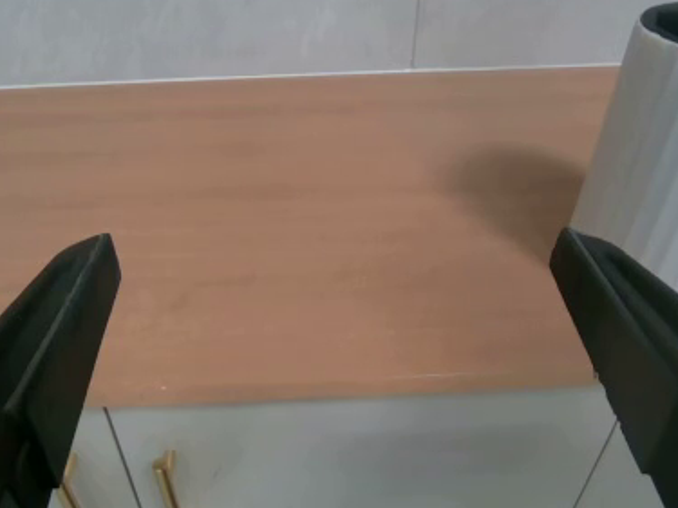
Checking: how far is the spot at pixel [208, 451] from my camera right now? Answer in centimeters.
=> roughly 41.9 centimeters
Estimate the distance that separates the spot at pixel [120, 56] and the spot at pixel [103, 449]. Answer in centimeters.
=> roughly 58.7 centimeters
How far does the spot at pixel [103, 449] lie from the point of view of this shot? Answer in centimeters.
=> roughly 40.2 centimeters
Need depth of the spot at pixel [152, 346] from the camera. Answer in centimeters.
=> roughly 40.8 centimeters
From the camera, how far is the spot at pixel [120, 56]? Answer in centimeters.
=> roughly 79.9 centimeters
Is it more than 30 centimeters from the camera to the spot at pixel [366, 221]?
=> yep
